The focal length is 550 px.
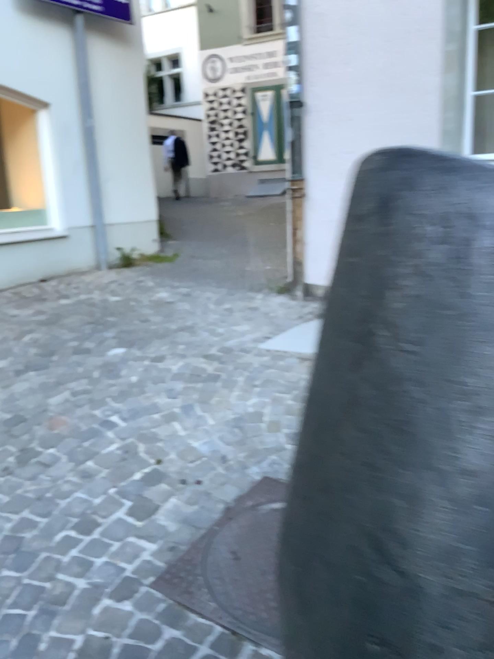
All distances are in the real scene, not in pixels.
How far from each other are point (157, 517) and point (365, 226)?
1517mm

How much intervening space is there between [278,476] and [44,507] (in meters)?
0.86

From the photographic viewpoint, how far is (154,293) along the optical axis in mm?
4547

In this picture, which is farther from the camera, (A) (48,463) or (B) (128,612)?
(A) (48,463)

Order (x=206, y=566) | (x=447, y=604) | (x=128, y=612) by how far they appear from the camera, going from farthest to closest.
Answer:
(x=206, y=566) → (x=128, y=612) → (x=447, y=604)

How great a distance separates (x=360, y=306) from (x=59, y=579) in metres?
1.41

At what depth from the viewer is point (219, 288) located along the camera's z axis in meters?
4.66

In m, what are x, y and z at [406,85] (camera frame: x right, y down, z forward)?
(1.07, -1.58, 3.69)

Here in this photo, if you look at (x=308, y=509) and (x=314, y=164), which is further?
(x=314, y=164)

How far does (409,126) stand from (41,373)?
2.84 meters

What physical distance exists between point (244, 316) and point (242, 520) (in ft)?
6.79

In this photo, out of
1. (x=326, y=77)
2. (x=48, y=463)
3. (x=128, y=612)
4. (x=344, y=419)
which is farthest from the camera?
(x=326, y=77)

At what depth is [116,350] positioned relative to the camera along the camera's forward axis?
128 inches

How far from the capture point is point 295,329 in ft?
11.3

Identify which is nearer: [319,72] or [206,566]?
[206,566]

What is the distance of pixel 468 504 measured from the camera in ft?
1.84

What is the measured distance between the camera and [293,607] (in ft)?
2.42

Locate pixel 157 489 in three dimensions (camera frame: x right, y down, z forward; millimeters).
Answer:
(-329, 617, 2043)

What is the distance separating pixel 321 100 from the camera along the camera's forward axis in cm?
402

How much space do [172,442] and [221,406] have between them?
13.8 inches

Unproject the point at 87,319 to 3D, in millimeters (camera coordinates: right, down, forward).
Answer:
(-1112, -21, 3879)

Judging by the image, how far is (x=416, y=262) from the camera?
628mm

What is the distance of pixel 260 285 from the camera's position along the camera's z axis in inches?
184
